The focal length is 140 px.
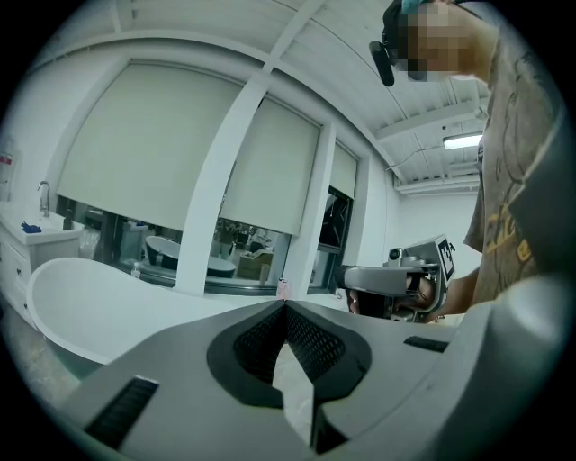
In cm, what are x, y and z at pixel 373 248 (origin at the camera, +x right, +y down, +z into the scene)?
(123.9, 26.5, 178.6)

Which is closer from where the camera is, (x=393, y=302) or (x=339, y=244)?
(x=393, y=302)

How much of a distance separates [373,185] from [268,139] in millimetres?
1614

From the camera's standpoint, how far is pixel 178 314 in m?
0.67

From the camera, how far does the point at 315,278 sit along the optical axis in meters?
1.85

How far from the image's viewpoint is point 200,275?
81.8cm

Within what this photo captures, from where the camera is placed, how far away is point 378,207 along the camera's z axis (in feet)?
6.08

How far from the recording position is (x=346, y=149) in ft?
5.59

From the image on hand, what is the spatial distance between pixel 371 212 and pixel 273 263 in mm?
1503

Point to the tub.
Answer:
[98,302]

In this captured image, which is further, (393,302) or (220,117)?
(220,117)

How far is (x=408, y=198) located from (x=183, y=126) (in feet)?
12.14

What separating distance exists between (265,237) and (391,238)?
7.288ft

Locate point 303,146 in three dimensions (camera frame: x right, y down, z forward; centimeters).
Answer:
(17.3, -93.4, 135.3)

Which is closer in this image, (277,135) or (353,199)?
(277,135)

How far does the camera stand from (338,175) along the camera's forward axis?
1.65 meters

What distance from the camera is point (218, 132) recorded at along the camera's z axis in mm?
819

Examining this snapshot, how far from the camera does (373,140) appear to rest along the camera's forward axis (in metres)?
1.51
